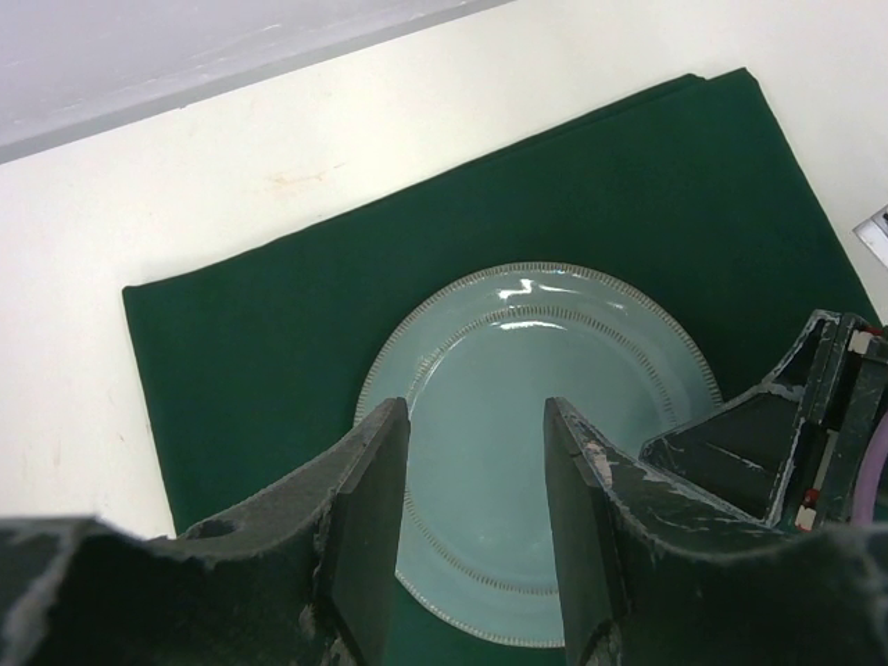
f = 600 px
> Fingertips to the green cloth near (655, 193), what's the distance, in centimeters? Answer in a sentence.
It measures 29.5cm.
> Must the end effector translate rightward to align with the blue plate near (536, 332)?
Yep
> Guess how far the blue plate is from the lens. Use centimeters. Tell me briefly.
About 38.6cm from the camera.
